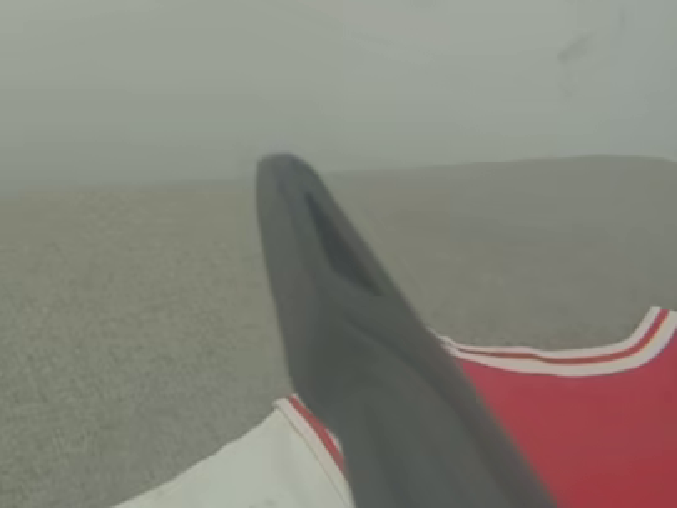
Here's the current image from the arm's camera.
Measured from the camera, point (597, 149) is 39.9 inches away.
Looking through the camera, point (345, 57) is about 29.2 inches away.
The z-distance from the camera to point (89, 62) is 23.9 inches.
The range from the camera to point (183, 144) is 27.5 inches.
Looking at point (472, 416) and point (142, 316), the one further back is point (142, 316).
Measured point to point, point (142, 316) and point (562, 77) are 26.5 inches apart.
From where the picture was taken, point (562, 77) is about 36.0 inches away.
